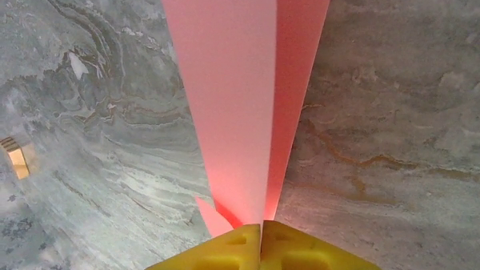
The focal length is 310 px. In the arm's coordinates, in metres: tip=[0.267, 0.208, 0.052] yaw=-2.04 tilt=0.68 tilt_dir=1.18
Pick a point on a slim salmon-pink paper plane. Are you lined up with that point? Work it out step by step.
Slim salmon-pink paper plane: pixel (246, 9)
Going straight down, the gripper lands at: (321, 175)
Error right in the picture ≈ -0.031 m
Error up in the picture ≈ 0.058 m
Picture right, in the arm's axes = (cos(yaw), sin(yaw)) = (cos(-2.04), sin(-2.04)) = (-0.452, -0.892)
Picture up, in the arm's axes = (-sin(yaw), cos(yaw)) = (0.892, -0.452)
Move = error right × picture right + error up × picture up = -0.031 × (-0.452, -0.892) + 0.058 × (0.892, -0.452) = (0.066, 0.001) m
Target = tip + move = (0.267, 0.208) + (0.066, 0.001) = (0.333, 0.209) m
Length of the move = √(0.066² + 0.001²) = 0.066 m
Lined up (within 0.02 m)? 0.066 ≥ 0.02, so no
